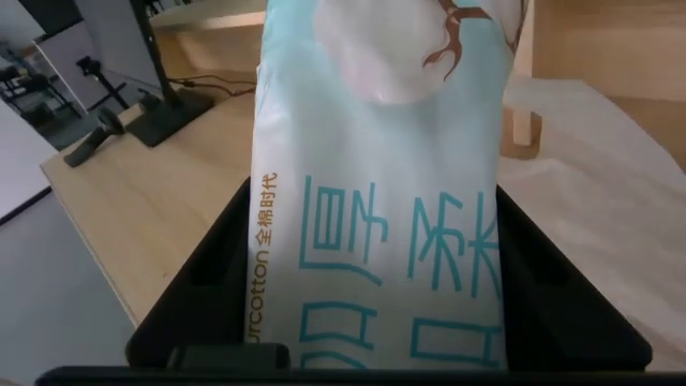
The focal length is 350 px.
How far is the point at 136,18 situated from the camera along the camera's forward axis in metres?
0.553

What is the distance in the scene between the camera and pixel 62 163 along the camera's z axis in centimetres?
85.6

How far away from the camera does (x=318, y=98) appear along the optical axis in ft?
0.285

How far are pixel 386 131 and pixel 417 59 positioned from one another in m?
0.020

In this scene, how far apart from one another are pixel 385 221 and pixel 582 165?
0.710 feet

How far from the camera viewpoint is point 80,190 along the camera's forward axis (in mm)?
706

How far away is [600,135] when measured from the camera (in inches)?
7.81

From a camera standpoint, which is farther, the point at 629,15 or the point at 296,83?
the point at 629,15

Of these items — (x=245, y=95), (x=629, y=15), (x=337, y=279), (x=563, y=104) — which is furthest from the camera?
(x=245, y=95)

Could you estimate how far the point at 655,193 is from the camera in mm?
200

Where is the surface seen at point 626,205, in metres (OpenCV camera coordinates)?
(0.176, 0.008, 0.218)

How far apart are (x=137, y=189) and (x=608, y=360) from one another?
0.704 metres

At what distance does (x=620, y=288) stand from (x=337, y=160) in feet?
0.796

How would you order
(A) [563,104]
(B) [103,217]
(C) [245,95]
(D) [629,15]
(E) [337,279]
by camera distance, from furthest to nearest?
(C) [245,95]
(B) [103,217]
(D) [629,15]
(A) [563,104]
(E) [337,279]

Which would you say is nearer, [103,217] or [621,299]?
[621,299]

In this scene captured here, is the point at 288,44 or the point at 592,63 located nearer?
the point at 288,44

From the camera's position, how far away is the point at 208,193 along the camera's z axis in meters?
0.545

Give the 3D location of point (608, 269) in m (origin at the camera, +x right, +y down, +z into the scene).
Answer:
(0.177, 0.051, 0.233)

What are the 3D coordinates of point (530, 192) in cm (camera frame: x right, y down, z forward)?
(13.9, 0.0, 26.1)

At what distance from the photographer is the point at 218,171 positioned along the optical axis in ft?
1.929

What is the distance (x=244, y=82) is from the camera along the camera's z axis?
2.878 ft

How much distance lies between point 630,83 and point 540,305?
0.417 m
